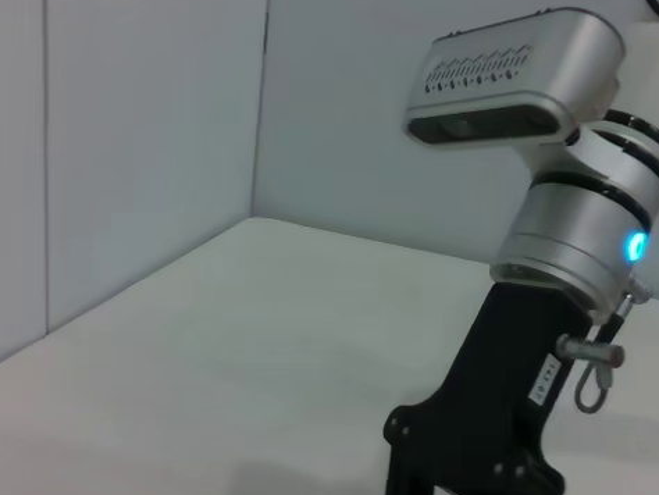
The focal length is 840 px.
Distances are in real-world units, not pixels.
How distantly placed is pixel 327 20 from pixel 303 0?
32mm

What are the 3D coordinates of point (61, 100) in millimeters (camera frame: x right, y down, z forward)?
(-189, -103, 605)

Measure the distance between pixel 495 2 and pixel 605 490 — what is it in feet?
1.646

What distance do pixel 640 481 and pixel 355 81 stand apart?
0.517 m

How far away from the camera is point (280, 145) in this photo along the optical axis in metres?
0.955

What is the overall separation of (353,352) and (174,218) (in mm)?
237

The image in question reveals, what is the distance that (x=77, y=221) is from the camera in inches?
25.72

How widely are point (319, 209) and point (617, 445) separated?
18.38 inches

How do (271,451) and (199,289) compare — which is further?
(199,289)

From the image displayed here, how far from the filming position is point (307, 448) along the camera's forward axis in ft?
1.775

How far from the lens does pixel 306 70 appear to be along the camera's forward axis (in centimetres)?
92.2

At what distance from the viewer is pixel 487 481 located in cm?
33.1

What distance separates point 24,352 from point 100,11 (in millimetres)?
254

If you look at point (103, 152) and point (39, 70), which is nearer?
point (39, 70)

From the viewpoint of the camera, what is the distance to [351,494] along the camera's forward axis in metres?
0.501

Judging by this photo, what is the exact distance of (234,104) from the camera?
0.879 meters

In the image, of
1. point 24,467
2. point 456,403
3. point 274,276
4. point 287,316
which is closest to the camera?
point 456,403

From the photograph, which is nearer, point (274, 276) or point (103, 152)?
point (103, 152)

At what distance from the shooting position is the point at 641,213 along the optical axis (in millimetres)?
377

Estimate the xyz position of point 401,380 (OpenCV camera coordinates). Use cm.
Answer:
(5.5, 10.2, 64.5)

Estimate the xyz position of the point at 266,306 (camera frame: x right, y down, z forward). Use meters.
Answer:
(-0.056, 0.052, 0.744)

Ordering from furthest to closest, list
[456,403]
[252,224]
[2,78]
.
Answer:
[252,224], [2,78], [456,403]

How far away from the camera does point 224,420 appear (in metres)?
0.562
